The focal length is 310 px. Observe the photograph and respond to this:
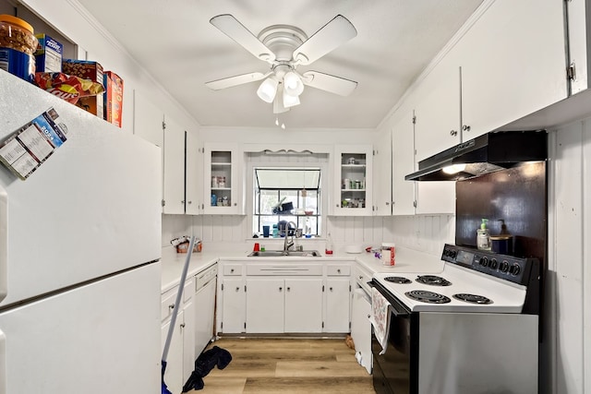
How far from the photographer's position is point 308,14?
159 cm

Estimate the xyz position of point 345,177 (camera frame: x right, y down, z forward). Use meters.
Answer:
(0.60, -0.23, 3.63)

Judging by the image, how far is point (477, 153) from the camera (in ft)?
4.53

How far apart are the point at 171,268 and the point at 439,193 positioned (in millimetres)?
2027

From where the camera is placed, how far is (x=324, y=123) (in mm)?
3420

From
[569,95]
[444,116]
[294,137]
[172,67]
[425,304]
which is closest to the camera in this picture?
[569,95]

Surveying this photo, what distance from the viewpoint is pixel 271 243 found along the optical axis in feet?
12.1

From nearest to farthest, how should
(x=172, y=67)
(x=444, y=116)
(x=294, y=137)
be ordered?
(x=444, y=116)
(x=172, y=67)
(x=294, y=137)

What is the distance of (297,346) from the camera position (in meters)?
2.94

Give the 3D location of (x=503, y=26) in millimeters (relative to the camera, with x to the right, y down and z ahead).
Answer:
(878, -721, 1289)

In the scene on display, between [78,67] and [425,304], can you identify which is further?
[425,304]

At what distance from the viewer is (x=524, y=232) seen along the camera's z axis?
4.83ft

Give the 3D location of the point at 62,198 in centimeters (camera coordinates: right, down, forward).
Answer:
(-49, 0, 65)

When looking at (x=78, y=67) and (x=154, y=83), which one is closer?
(x=78, y=67)

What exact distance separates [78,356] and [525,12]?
1.77m

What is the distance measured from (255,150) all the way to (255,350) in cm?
210

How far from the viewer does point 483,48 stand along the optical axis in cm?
143

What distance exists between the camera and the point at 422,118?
212 cm

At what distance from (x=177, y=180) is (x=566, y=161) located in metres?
2.58

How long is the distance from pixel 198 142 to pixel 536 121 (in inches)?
118

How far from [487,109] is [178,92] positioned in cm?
229

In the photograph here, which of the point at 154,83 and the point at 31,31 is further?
the point at 154,83

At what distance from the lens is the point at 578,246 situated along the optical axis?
1209 mm
